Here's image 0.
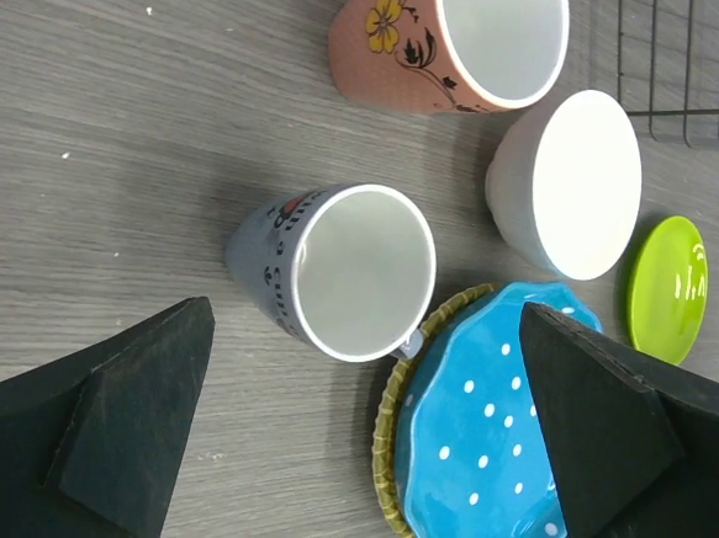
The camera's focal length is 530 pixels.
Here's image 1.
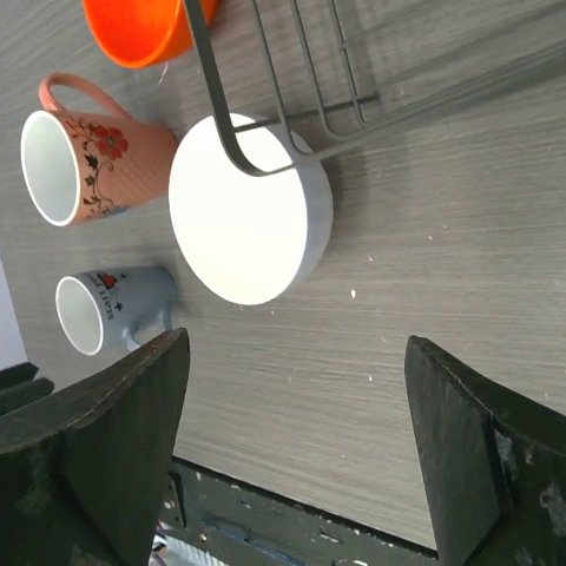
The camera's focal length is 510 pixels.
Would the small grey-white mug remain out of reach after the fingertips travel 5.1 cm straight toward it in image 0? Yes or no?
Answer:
Yes.
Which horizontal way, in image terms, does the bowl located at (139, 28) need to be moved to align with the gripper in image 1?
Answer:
Right.
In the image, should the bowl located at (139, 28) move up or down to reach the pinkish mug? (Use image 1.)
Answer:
Down.
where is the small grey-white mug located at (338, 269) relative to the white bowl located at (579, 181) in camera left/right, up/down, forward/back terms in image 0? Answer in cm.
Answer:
Left by 15.0 cm, down by 5.3 cm, back by 9.1 cm.
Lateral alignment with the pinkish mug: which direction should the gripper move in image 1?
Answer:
Left.
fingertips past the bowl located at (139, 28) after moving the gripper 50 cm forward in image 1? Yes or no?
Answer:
Yes.
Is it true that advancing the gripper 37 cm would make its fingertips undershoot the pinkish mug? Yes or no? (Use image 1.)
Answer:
No.
